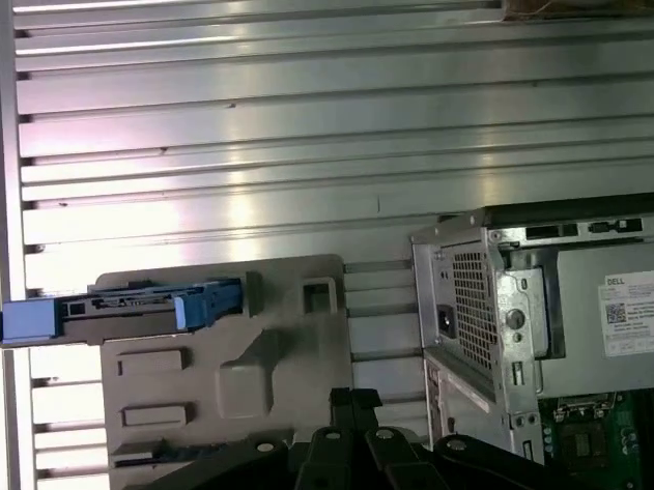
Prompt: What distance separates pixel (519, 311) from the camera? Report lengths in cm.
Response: 20.1

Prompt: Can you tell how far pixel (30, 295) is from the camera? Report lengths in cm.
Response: 36.8

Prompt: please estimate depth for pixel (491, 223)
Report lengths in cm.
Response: 20.5

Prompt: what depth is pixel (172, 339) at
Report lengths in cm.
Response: 35.5

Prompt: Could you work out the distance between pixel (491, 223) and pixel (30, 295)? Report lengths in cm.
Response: 39.2

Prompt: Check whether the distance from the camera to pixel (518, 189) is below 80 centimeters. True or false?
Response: True

